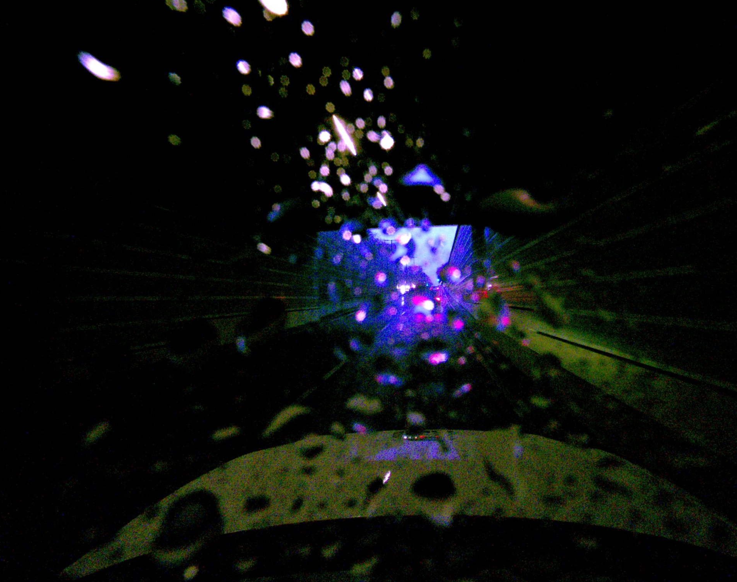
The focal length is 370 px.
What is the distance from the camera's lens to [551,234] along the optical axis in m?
7.05

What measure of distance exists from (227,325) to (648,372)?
10644 mm

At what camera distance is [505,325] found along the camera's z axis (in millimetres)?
11888

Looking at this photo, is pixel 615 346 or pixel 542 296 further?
pixel 542 296

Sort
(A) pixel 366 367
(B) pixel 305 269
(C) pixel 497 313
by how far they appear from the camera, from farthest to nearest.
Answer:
(B) pixel 305 269, (C) pixel 497 313, (A) pixel 366 367

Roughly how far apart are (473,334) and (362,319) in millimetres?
8669

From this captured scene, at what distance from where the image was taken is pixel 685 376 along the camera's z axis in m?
3.28

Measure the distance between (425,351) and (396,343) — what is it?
1.68 m

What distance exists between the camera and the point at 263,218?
14.1m

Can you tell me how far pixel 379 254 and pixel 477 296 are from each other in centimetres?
2555

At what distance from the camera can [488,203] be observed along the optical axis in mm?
14764

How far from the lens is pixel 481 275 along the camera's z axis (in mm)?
16696

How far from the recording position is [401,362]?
26.2ft

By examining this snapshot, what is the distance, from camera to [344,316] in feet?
73.0

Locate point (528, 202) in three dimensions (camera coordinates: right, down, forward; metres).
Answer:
(3.85, -2.13, 8.61)

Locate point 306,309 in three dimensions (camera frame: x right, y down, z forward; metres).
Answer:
(-2.90, 0.87, 18.25)

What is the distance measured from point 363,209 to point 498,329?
758 centimetres

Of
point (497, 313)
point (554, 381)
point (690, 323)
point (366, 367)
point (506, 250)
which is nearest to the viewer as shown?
point (690, 323)

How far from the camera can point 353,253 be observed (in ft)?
97.9

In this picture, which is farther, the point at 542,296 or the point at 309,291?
the point at 309,291

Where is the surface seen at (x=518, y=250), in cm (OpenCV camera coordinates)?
(411, -111, 983)

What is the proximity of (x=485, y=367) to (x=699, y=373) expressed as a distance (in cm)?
435

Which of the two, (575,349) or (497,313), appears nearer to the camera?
(575,349)
